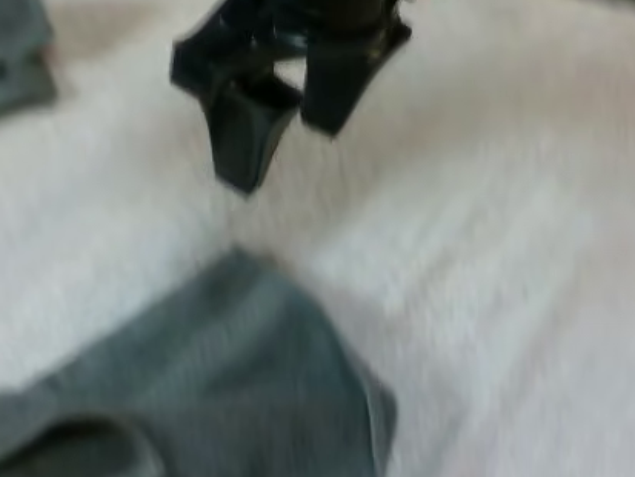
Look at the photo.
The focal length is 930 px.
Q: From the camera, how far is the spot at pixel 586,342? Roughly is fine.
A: It's about 41 centimetres away.
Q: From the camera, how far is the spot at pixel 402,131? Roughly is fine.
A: It's about 50 centimetres away.
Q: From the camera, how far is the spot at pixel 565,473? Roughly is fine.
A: It's about 37 centimetres away.
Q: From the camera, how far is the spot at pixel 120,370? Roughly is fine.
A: It's about 41 centimetres away.
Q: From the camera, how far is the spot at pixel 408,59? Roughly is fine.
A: It's about 54 centimetres away.
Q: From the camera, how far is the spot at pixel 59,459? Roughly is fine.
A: It's about 38 centimetres away.
